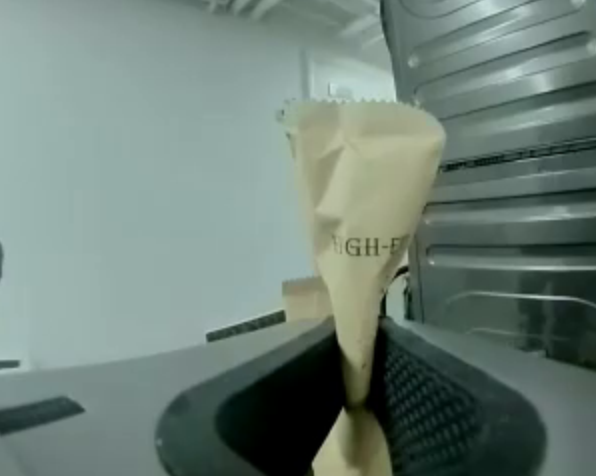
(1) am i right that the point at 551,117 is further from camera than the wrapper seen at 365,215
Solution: Yes
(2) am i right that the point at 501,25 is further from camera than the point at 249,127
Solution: No
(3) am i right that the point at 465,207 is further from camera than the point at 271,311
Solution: No
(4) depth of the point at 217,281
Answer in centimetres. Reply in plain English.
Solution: The point at 217,281 sits about 201.3 centimeters away.
